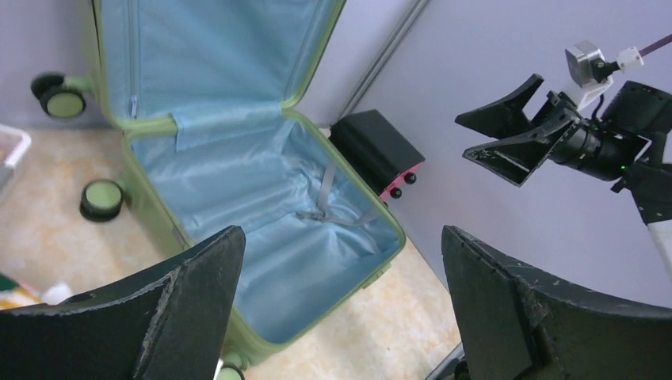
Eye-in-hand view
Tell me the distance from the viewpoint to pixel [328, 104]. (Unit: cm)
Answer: 107.0 cm
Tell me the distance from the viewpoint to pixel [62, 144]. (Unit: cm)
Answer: 58.9 cm
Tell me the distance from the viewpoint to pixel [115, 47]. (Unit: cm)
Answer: 46.5 cm
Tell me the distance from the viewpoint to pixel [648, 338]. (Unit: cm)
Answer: 4.9 cm
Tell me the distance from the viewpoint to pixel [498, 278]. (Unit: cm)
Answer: 9.3 cm
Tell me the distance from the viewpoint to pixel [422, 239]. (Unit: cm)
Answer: 99.2 cm
